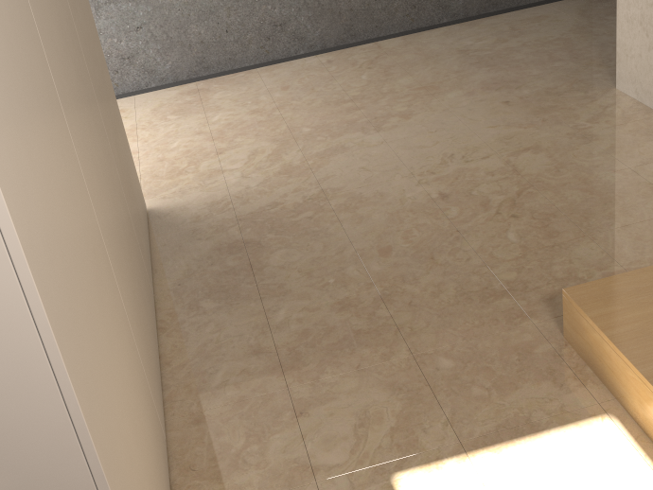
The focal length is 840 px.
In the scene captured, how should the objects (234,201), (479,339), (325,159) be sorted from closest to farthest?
1. (479,339)
2. (234,201)
3. (325,159)

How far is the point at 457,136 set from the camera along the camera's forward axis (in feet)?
13.1

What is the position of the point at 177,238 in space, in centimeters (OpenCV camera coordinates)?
(-63, -3, 352)

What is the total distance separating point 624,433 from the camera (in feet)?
7.32

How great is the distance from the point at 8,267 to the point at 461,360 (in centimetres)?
164

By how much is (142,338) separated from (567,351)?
1259 mm

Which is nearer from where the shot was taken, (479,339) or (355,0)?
(479,339)

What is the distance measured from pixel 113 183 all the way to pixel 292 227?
0.98 meters

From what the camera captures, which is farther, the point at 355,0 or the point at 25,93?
the point at 355,0

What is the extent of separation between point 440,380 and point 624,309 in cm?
56

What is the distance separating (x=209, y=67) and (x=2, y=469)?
14.1 ft

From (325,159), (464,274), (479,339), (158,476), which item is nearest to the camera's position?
(158,476)

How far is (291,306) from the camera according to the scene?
2.96 m

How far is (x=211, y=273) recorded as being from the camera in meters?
3.24

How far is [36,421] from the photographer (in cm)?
136

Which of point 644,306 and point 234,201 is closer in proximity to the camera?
point 644,306

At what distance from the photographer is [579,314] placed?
8.00 feet

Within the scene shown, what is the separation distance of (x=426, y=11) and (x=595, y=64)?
56.2 inches

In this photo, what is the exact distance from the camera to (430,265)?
10.0ft

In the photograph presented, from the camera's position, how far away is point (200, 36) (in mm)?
5294

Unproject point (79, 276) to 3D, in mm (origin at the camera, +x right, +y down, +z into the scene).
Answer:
(-484, 62, 1634)

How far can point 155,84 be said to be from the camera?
537 centimetres

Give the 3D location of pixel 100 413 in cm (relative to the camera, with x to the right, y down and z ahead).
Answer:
(-41, 31, 153)
